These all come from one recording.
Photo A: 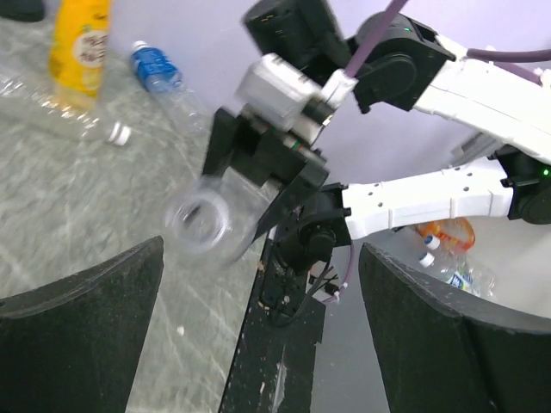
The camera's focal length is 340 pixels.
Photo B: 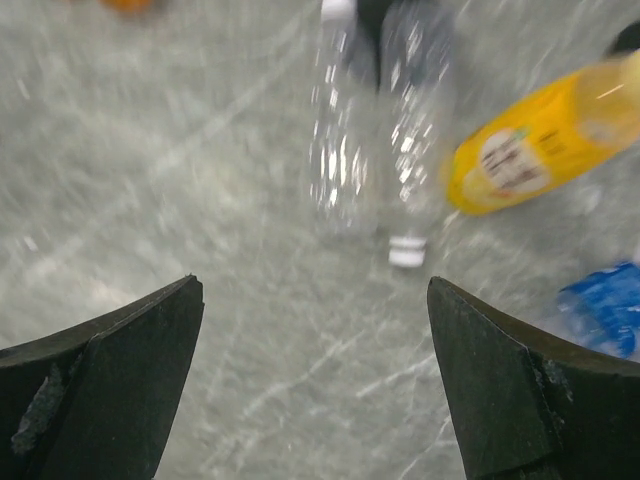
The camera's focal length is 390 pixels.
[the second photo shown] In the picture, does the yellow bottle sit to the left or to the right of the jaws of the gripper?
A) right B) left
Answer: A
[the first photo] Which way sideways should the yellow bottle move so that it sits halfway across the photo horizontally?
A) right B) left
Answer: A
